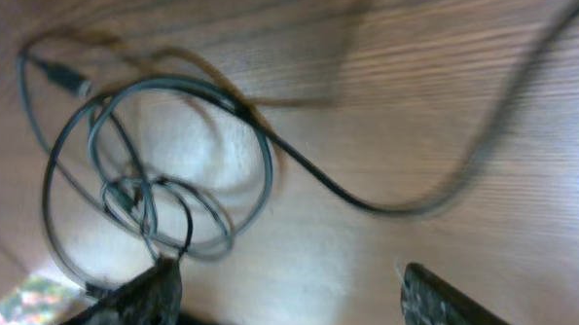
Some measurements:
farther from camera: the spot at pixel column 379, row 223 than the spot at pixel column 139, row 164? No.
Work out which of the spot at pixel column 537, row 220 and the spot at pixel column 194, row 309 is closer to the camera. It's the spot at pixel column 537, row 220.
need distance the spot at pixel column 50, row 16 to the spot at pixel column 127, row 29 I get 2.1 inches.
